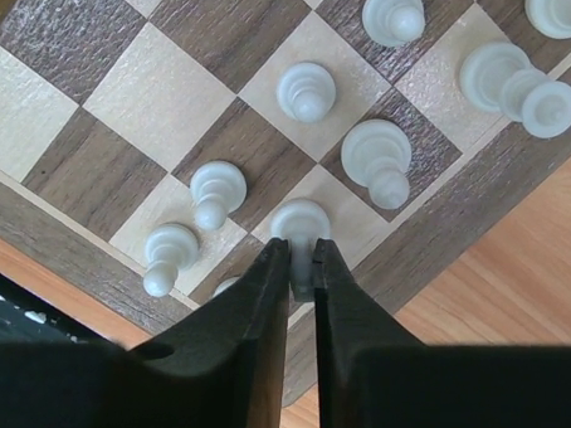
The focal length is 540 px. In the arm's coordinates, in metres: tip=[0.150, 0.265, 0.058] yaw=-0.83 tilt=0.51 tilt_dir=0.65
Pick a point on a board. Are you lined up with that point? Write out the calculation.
Board: pixel (482, 204)
Going straight down, the gripper lands at: (302, 237)
Offset right in the image ≈ 0.055 m
Offset up in the image ≈ 0.005 m
Image right, in the arm's axes = (cos(yaw), sin(yaw)) = (cos(-0.83), sin(-0.83)) = (0.675, -0.738)
Image up, in the arm's axes = (-sin(yaw), cos(yaw)) = (0.738, 0.675)
Move = offset right * image right + offset up * image up = 0.055 * (0.675, -0.738) + 0.005 * (0.738, 0.675) = (0.041, -0.037) m
New position = tip + move = (0.150, 0.265) + (0.041, -0.037) = (0.191, 0.228) m
Length of the move = sqrt(0.041^2 + (-0.037)^2) = 0.055 m
Lined up (within 0.02 m)? 0.055 >= 0.02, so no
